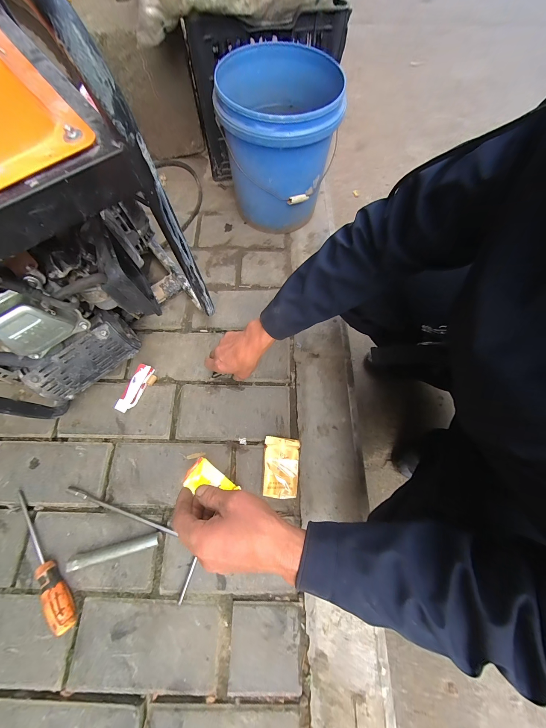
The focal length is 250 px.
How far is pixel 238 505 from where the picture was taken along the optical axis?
26.5 cm

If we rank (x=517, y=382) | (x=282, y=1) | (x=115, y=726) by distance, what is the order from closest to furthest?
(x=517, y=382)
(x=115, y=726)
(x=282, y=1)

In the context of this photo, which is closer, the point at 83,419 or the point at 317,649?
the point at 317,649

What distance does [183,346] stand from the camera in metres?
0.575

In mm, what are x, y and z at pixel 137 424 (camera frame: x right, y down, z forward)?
(-285, 127, 517)

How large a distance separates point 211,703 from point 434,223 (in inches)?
28.77

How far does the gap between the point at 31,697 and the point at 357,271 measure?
2.672 ft

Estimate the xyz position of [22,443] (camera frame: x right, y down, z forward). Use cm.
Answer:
(-52.1, 16.6, 51.0)

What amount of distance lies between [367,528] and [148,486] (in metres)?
0.405

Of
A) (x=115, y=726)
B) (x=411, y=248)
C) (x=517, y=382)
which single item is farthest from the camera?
(x=115, y=726)

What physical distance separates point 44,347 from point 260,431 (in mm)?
384

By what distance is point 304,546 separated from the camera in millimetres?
245

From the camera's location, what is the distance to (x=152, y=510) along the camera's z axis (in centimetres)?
46.8

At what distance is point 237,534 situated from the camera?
0.805ft

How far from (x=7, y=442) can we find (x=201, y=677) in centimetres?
56.8

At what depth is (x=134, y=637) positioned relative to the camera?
407 millimetres

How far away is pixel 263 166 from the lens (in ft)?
1.686

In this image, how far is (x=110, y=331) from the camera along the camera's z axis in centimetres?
43.6

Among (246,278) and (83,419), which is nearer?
(83,419)

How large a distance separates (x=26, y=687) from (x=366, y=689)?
21.36 inches

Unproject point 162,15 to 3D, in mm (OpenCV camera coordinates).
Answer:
(-215, -677, 477)

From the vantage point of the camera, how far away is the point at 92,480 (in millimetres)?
483

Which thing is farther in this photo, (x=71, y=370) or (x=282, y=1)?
(x=282, y=1)
